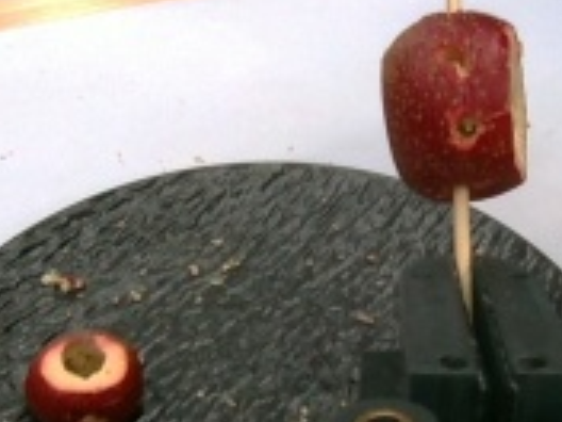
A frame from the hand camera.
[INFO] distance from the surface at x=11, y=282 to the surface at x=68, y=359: 4.8 centimeters.
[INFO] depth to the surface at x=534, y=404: 7.1 centimeters.
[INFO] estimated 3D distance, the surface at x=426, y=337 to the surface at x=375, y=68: 33.6 centimeters.
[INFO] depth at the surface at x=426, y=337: 7.9 centimeters.
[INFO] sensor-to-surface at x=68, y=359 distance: 19.3 centimeters.
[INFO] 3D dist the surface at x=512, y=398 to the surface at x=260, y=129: 28.0 centimeters.
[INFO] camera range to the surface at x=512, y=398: 7.1 centimeters.
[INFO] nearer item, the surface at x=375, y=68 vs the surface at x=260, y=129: The surface at x=260, y=129.
